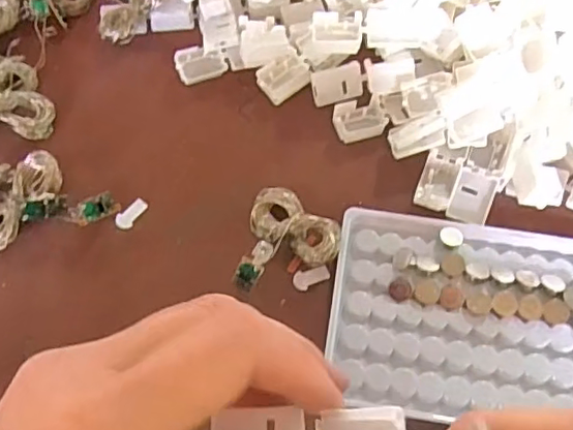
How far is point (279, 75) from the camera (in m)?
0.33
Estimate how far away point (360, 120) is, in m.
0.32
